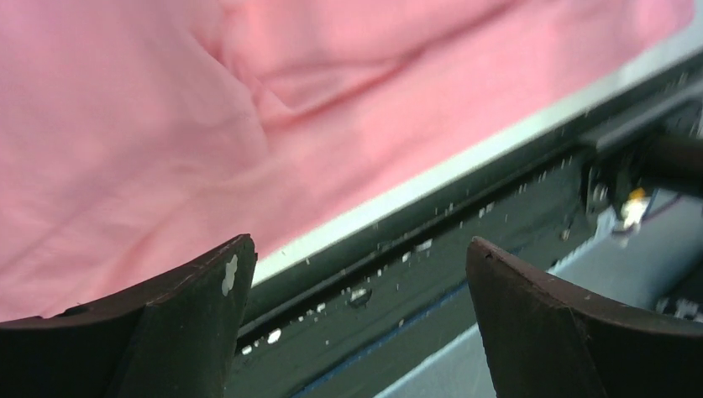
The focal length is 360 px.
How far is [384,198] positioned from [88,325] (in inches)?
7.67

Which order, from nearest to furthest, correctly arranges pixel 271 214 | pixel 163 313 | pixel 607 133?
pixel 163 313 → pixel 271 214 → pixel 607 133

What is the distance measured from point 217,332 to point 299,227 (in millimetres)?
109

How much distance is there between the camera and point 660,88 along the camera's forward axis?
0.371 m

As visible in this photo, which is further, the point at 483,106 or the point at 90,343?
the point at 483,106

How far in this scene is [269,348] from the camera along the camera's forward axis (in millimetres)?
239

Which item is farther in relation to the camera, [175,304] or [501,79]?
[501,79]

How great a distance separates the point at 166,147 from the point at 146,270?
0.065 m

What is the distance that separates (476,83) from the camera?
243 mm

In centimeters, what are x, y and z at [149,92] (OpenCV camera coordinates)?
(-8.8, -4.6, 15.9)

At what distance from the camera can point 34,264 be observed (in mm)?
162

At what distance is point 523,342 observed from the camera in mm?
95

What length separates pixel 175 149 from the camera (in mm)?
172

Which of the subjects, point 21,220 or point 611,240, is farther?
point 611,240

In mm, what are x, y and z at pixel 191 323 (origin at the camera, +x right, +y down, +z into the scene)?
(-42, 33, 95)

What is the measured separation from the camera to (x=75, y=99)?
0.485 ft

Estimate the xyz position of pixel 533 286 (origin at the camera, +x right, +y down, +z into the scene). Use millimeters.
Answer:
(46, 22, 91)

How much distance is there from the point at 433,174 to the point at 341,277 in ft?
0.319

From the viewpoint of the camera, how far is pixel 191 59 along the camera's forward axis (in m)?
0.162

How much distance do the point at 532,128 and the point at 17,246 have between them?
33.0cm

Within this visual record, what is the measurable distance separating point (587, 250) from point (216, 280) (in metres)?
0.420

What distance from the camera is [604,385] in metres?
0.064

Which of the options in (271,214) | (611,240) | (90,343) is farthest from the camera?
(611,240)
